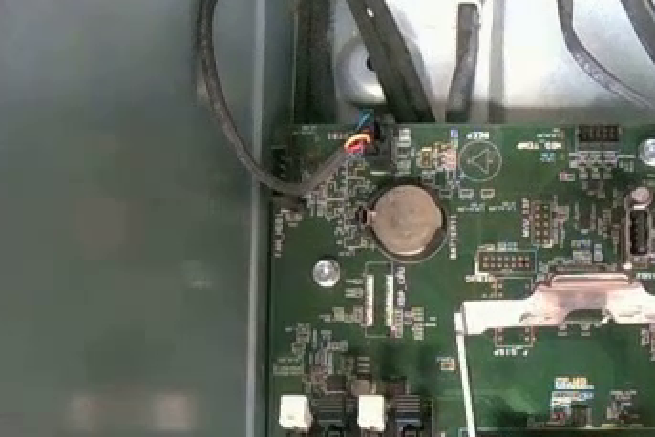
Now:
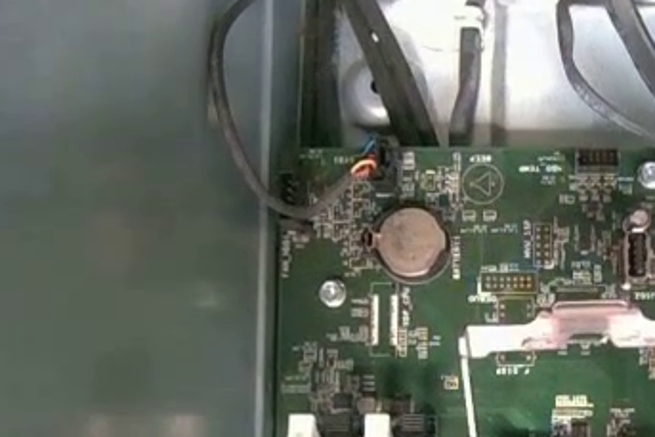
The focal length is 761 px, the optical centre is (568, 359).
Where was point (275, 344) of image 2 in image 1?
[268, 325]
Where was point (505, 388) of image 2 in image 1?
[502, 370]
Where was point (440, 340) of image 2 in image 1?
[436, 321]
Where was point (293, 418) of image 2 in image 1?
[285, 400]
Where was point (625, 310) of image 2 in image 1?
[626, 284]
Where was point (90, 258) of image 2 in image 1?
[70, 223]
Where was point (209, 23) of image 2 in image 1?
out of view
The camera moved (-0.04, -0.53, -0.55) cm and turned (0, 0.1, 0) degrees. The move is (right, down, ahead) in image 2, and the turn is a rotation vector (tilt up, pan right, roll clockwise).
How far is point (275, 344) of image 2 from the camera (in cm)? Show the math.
Same point in image 1: (268, 325)
Lens distortion: small
With the camera's turn undone = (268, 325) rotated by (0, -0.1, 0) degrees = (266, 325)
Disparity in y = 325 - 344 = -19 px
Pixels from centre = 325 - 359 = -34 px
Depth = (focal length * move down - pixels from centre * move ahead) / disparity = (761 * (-0.53) - (-34) * (-0.55)) / (-19) = (-403.33 - 18.7) / (-19) = -422.03 / (-19) = 22.2 cm
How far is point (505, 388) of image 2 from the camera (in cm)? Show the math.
Same point in image 1: (502, 370)
Lens distortion: small
With the camera's turn undone = (502, 370) rotated by (0, -0.1, 0) degrees = (501, 370)
Disparity in y = 370 - 388 = -18 px
Pixels from centre = 370 - 359 = 11 px
Depth = (focal length * move down - pixels from centre * move ahead) / disparity = (761 * (-0.53) - 11 * (-0.55)) / (-18) = (-403.33 - (-6.05)) / (-18) = -397.28 / (-18) = 22.1 cm
